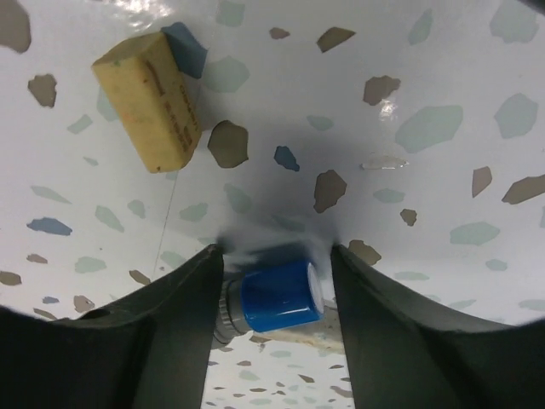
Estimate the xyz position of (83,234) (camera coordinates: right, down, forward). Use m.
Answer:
(-0.090, 0.011, 0.152)

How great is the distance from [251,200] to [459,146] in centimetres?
7.6

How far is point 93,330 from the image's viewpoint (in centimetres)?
4.7

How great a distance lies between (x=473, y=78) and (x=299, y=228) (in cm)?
8.1

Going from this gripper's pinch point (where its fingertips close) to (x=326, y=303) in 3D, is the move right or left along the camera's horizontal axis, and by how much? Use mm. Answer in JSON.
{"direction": "right", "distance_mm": 27}

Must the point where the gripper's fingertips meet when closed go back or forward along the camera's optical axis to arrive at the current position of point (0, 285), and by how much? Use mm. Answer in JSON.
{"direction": "forward", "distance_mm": 35}

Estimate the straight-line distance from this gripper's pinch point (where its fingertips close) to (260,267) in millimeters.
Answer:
18

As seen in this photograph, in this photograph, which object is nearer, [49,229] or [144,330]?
[144,330]

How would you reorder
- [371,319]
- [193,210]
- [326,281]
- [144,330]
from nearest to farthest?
[144,330], [371,319], [193,210], [326,281]

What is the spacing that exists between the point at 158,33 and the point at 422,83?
7.6 centimetres

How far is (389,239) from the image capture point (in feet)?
0.472

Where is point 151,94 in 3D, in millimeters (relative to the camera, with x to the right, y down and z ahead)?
(-32, -29, 82)

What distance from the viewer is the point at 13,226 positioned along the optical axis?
0.150m

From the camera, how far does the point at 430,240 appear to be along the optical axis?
143 millimetres

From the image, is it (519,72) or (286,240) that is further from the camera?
(286,240)

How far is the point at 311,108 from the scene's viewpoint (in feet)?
0.344

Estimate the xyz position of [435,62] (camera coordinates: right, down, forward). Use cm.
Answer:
(4.4, -4.1, 9.3)

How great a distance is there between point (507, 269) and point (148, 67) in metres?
0.168

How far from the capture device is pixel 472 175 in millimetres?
119

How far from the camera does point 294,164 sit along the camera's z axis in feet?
0.394

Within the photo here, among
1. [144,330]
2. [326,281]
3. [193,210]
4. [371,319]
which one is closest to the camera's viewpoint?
[144,330]

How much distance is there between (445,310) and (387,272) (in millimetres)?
86

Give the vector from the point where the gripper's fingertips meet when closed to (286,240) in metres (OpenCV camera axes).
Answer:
(0.005, -0.004, -0.002)

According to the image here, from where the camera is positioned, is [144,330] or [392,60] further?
[392,60]

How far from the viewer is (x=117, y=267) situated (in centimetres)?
16.8

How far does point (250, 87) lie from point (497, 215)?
10.7 centimetres

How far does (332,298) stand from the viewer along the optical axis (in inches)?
6.95
